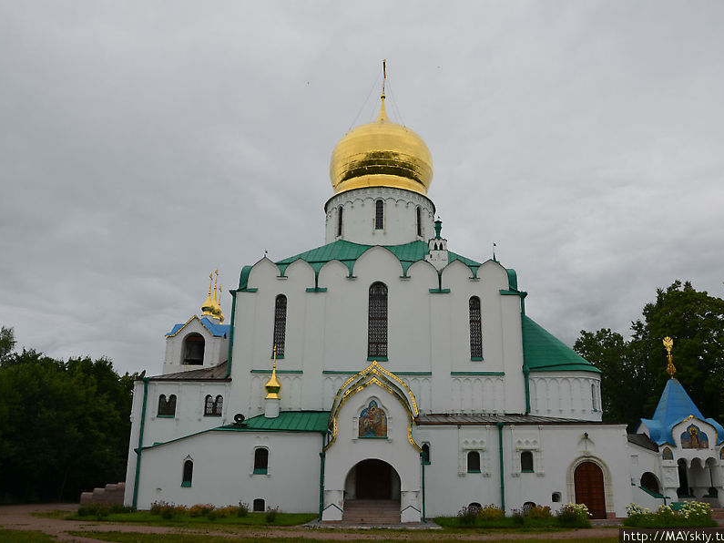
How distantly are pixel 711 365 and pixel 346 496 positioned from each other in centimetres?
2149

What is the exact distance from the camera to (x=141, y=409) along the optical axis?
2302 cm

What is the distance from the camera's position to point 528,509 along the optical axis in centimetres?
1851

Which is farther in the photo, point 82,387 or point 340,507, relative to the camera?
point 82,387

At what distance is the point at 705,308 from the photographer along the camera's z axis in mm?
31055

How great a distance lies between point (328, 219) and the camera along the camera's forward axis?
100 feet

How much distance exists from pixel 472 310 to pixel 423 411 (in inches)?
180

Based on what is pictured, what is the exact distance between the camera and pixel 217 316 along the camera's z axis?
104 feet

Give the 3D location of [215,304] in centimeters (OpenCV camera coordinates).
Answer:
(-801, 182, 3179)

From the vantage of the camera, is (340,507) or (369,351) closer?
(340,507)

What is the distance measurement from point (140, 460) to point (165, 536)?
7708 millimetres

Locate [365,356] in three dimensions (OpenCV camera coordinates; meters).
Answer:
(0.15, 3.39, 23.03)

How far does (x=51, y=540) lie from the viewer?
1235cm

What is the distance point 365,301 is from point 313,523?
30.0ft

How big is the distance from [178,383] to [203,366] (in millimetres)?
2378

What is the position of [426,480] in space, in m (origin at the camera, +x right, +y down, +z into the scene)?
(2.23, 7.21, 19.95)

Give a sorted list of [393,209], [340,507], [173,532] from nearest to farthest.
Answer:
[173,532], [340,507], [393,209]

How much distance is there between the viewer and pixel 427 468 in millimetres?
20059

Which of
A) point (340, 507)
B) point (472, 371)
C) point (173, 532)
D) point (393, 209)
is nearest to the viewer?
point (173, 532)

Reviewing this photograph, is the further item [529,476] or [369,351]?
[369,351]

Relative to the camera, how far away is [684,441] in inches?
893

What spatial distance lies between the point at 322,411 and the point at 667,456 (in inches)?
539

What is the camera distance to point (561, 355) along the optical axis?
2287cm
